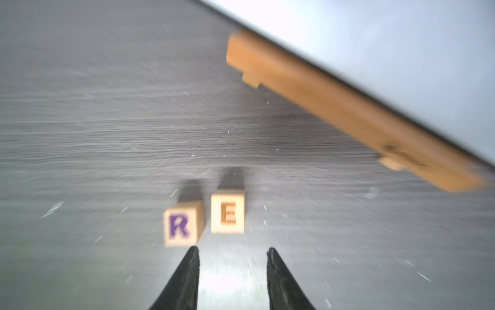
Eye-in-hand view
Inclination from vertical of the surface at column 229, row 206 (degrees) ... 87
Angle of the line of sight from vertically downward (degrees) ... 3
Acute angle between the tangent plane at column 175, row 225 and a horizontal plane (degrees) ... 4
